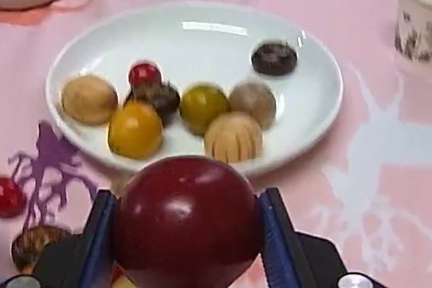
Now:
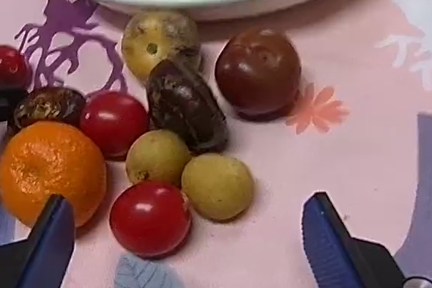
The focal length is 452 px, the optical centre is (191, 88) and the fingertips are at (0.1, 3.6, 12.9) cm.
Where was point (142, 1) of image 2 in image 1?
[123, 162]
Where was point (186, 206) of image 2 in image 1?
out of view
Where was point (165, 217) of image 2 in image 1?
out of view
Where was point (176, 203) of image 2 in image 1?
out of view
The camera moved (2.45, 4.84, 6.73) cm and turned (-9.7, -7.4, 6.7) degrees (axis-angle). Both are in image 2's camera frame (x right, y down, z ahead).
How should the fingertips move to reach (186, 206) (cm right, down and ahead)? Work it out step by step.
Match in image 1: out of view, so can't triangulate
Depth ~ 16.5 cm
Right of the camera = (x - centre x) * depth / focal length = (186 - 191) * 16.5 / 452 = -0.2 cm
Down from the camera = (y - centre y) * depth / focal length = (206 - 88) * 16.5 / 452 = 4.3 cm
Offset = (right, down, depth) - fingertips = (-0.2, 4.3, 16.5) - (0.1, 3.6, 12.9) = (-0.3, 0.7, 3.6) cm
If I closed now, would that point be between the fingertips? no
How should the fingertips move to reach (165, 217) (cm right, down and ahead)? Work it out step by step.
Match in image 1: out of view, so can't triangulate
Depth ~ 15.9 cm
Right of the camera ~ -0.9 cm
Down from the camera ~ 4.7 cm
Offset = (right, down, depth) - fingertips = (-0.9, 4.7, 15.9) - (0.1, 3.6, 12.9) = (-1.0, 1.1, 3.0) cm
If I closed now, would that point be between the fingertips? no
